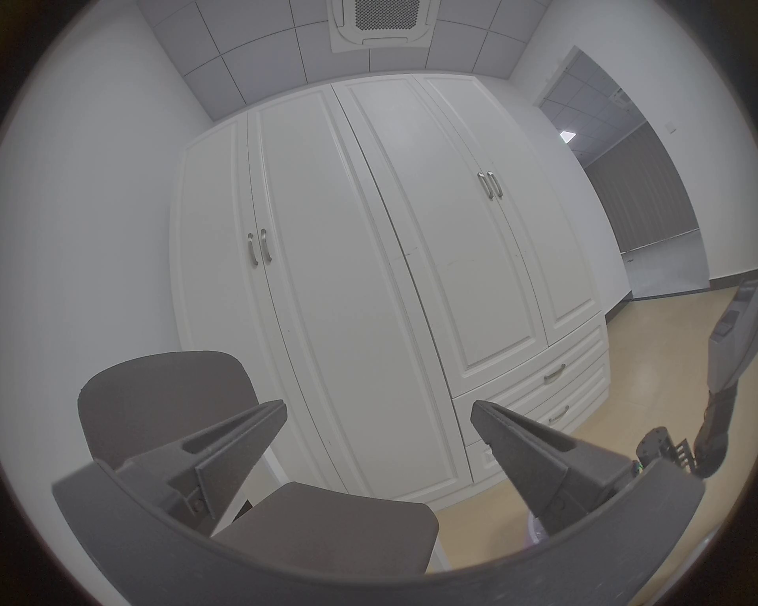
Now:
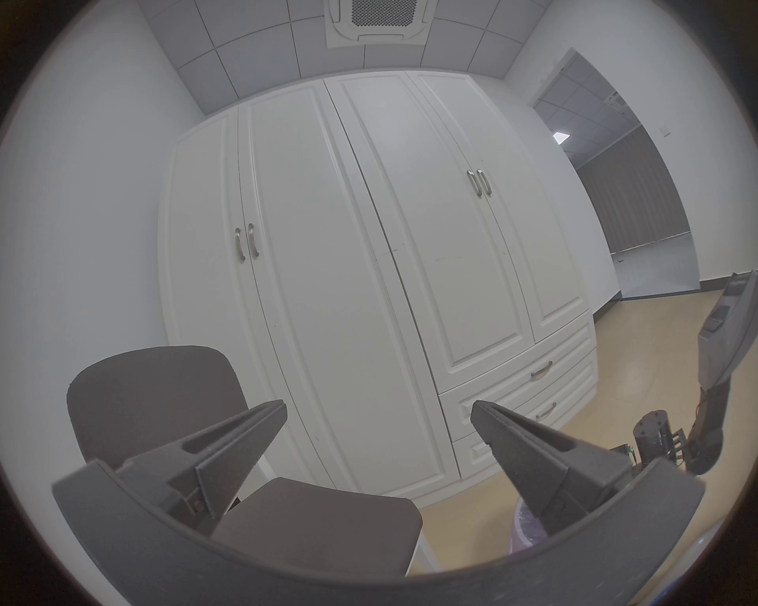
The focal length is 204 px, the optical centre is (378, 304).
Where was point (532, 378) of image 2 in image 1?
[545, 381]
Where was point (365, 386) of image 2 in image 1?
[378, 390]
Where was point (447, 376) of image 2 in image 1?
[461, 380]
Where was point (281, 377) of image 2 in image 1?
[295, 381]
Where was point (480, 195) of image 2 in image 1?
[491, 198]
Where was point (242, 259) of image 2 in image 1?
[255, 264]
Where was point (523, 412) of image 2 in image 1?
[534, 415]
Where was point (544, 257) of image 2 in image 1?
[556, 258]
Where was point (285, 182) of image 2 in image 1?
[296, 187]
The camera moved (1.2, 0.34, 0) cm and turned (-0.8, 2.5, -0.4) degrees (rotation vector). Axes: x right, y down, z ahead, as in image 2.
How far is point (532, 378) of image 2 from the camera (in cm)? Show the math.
Match in image 1: (545, 381)
Lens distortion: too large to triangulate
Depth ≈ 59.2 cm
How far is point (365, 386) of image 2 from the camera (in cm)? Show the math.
Match in image 1: (378, 390)
Lens distortion: small
Corrected for the turn = (378, 390) rotated by (0.8, -2.5, 0.4) degrees = (369, 387)
Disparity in x = 369 − 365 = 4 px, too small to triangulate
Depth ≈ 54.4 cm
